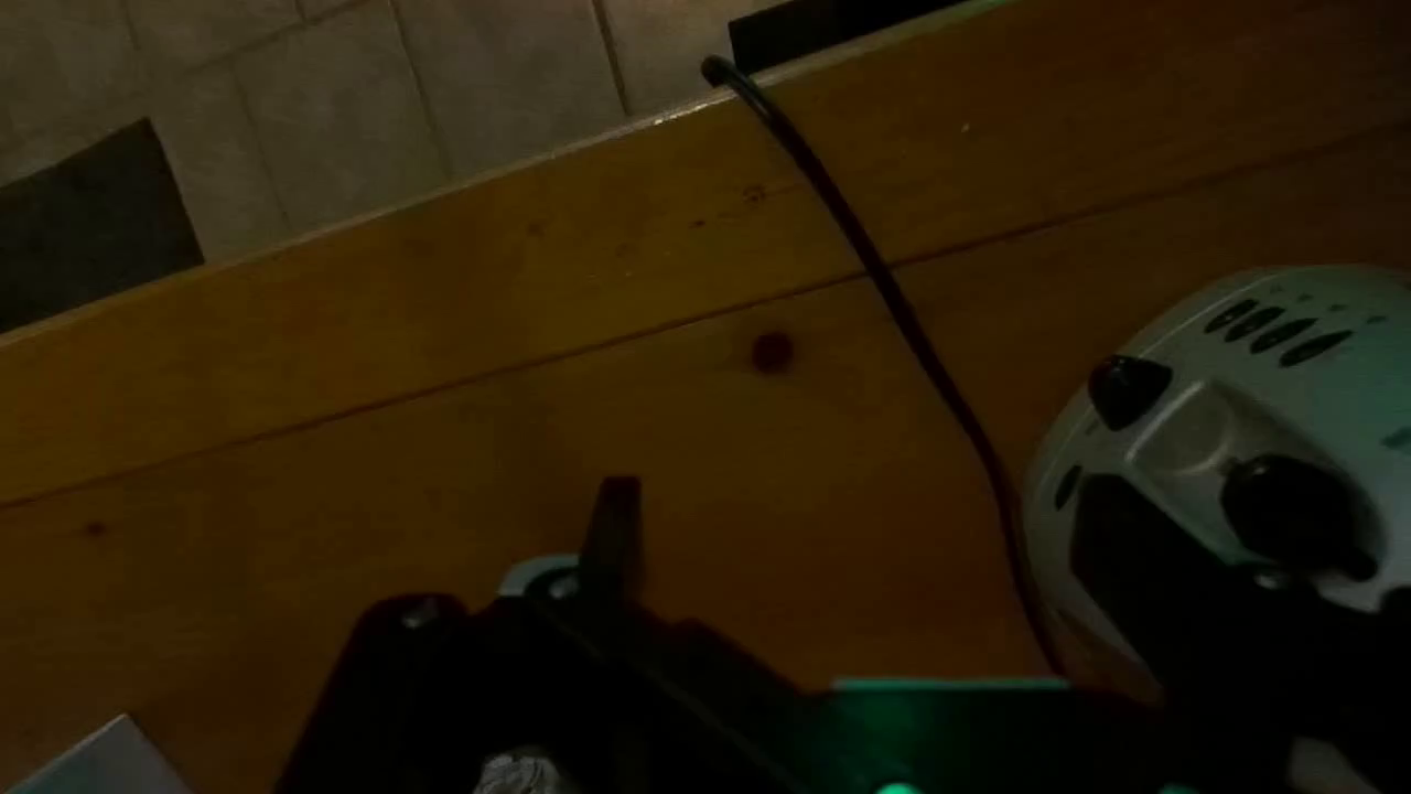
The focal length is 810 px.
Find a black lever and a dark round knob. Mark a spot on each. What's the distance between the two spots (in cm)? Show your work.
Black lever: pixel (1290, 512), depth ≈ 17.3 cm
Dark round knob: pixel (1130, 390), depth ≈ 24.0 cm
Offset across the image ≈ 2.7 cm
Depth offset = 24.0 − 17.3 = 6.7 cm
Distance = √(offset across the image² + depth offset²) = √(2.7² + 6.7²) = 7.2 cm
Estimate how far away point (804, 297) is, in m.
0.34
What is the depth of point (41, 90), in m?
1.37
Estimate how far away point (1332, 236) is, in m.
0.29
